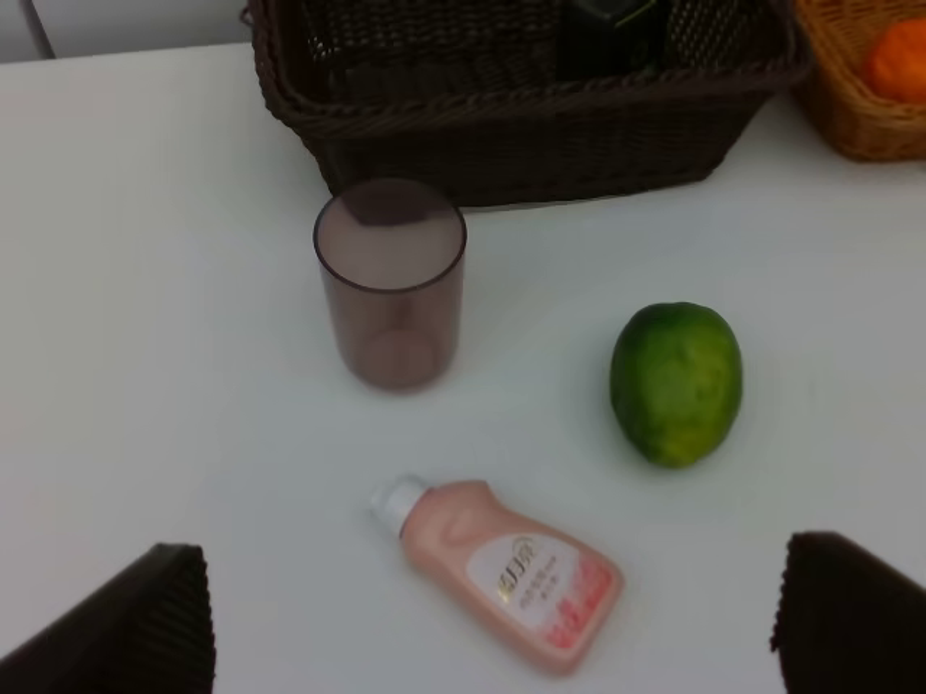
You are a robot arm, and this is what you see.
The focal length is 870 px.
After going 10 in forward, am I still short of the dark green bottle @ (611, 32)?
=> yes
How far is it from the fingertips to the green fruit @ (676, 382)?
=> 11.7 in
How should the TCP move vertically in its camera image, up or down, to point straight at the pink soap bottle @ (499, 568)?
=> down
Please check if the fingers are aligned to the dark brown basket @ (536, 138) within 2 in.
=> yes
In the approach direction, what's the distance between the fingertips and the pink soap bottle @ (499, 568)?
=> 8.3 in
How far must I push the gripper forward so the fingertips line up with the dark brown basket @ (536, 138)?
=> 15.0 in
